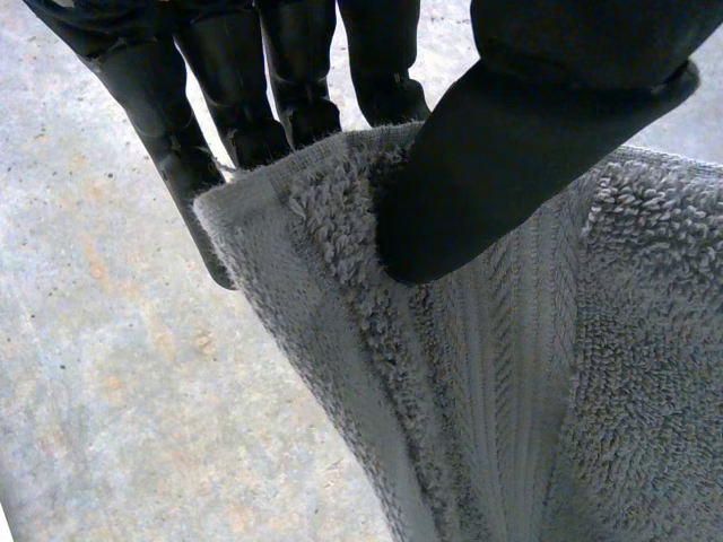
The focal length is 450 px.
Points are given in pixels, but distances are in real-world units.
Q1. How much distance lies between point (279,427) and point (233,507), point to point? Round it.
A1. roughly 13 cm

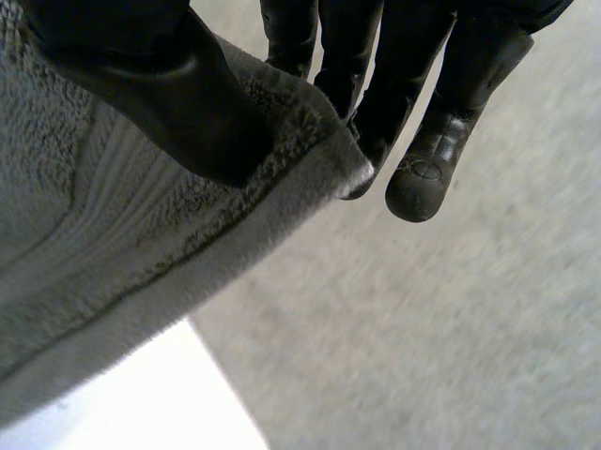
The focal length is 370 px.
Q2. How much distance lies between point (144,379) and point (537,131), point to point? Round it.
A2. roughly 79 cm

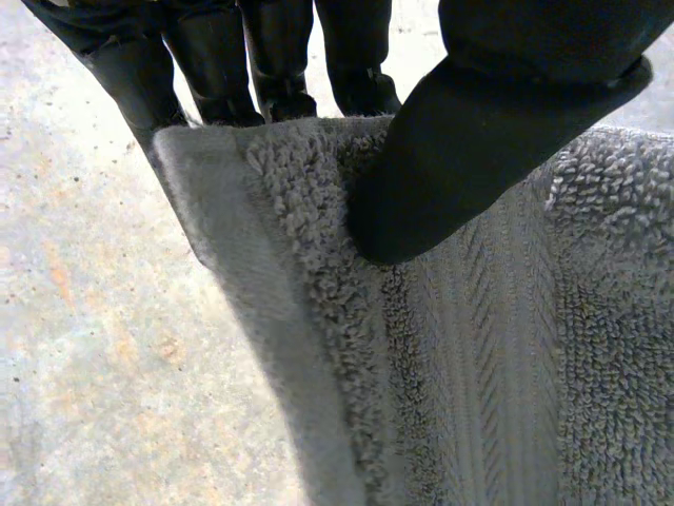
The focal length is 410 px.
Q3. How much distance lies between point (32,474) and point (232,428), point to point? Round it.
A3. roughly 26 cm

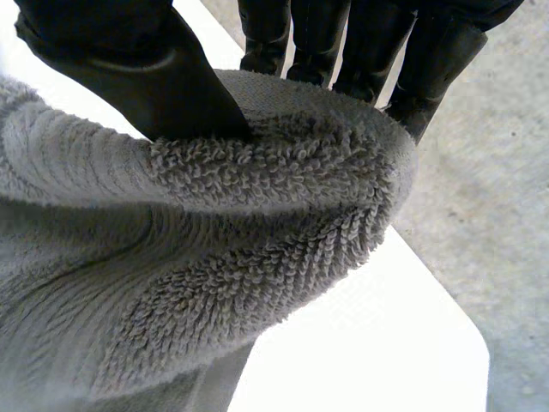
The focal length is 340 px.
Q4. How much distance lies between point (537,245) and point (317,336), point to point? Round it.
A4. roughly 43 cm

